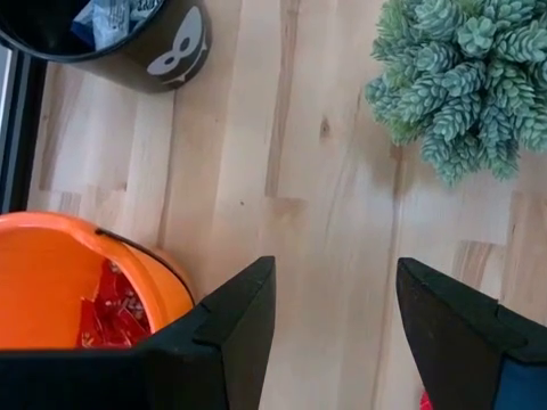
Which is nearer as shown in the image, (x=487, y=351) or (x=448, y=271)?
(x=487, y=351)

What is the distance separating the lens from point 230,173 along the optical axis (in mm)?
346

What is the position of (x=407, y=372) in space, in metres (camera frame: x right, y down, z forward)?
(0.119, 0.149, 0.315)

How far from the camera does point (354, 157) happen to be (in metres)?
0.33

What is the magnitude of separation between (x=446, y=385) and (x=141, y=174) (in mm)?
332

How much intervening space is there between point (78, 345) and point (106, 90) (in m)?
0.23

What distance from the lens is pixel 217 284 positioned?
344 mm

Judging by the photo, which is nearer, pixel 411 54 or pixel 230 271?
pixel 411 54

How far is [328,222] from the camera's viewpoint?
1.086 ft

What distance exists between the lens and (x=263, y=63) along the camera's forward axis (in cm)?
34.5

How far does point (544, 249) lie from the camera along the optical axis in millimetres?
301

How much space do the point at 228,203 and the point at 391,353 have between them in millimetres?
200

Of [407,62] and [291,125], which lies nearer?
[407,62]

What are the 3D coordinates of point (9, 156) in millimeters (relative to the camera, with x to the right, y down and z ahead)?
(-244, -45, 361)

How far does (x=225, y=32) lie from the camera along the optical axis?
35.2 cm

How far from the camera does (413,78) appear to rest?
0.23m

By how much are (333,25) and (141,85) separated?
0.18m
